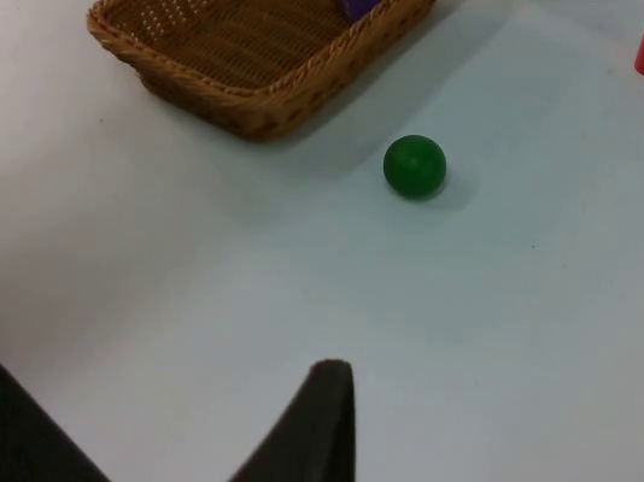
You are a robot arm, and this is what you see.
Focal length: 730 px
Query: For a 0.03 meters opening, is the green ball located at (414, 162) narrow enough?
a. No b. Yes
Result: a
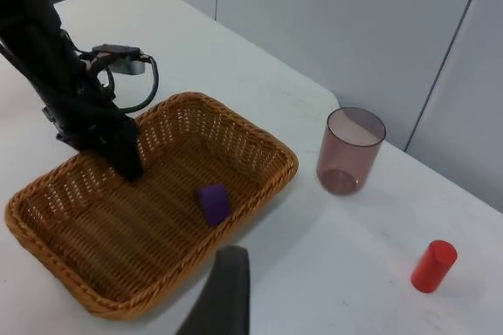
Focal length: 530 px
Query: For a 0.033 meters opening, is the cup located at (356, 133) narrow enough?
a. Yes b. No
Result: b
